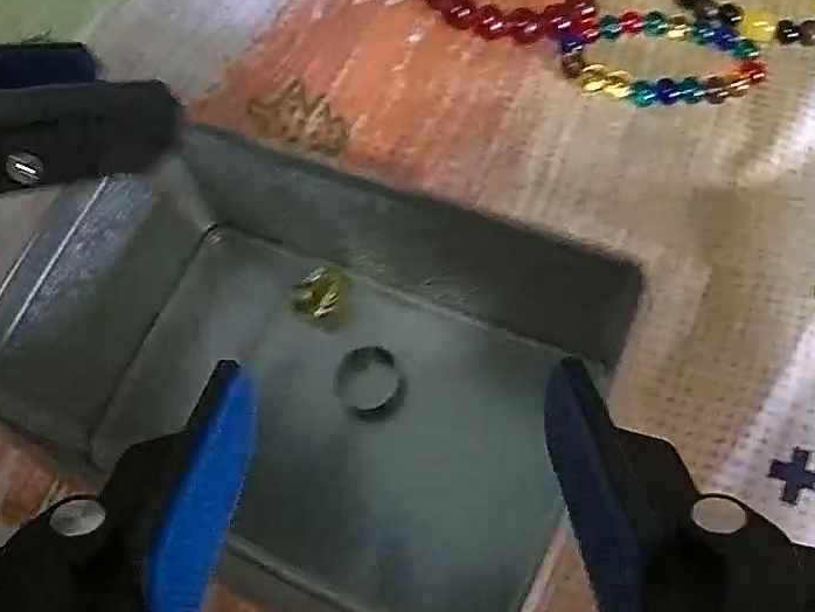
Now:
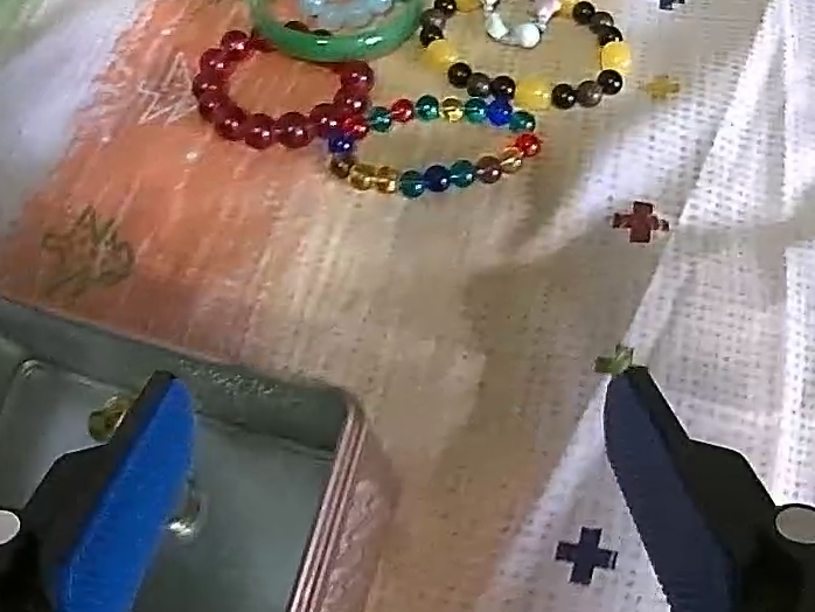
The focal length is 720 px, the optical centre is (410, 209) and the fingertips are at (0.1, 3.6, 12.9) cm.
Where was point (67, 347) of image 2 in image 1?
[275, 211]
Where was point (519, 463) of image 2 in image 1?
[737, 377]
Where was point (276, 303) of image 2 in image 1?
[504, 191]
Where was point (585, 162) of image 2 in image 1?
[804, 98]
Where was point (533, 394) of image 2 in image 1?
[754, 311]
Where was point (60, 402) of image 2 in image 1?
[250, 273]
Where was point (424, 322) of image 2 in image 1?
[652, 229]
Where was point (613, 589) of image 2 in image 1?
out of view
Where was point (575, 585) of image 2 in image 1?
[783, 504]
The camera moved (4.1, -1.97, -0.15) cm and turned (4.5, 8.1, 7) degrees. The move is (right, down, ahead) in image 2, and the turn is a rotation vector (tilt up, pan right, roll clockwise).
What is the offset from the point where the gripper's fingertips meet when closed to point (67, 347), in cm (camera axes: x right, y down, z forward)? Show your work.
Same point in image 1: (275, 211)
Lens distortion: too large to triangulate
Depth: about 18.0 cm
Right of the camera: about -9.5 cm
Down from the camera: about 3.8 cm
Offset = (right, down, depth) - fingertips = (-9.5, 3.8, 18.0) - (0.1, 3.6, 12.9) = (-9.6, 0.2, 5.1) cm
Would closing now pinch that exact spot? no
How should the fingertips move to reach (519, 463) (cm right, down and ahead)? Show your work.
Same point in image 1: (737, 377)
Lens distortion: too large to triangulate
Depth: about 19.5 cm
Right of the camera: about 3.1 cm
Down from the camera: about 7.3 cm
Offset = (right, down, depth) - fingertips = (3.1, 7.3, 19.5) - (0.1, 3.6, 12.9) = (3.0, 3.7, 6.6) cm
Would closing now pinch that exact spot? no
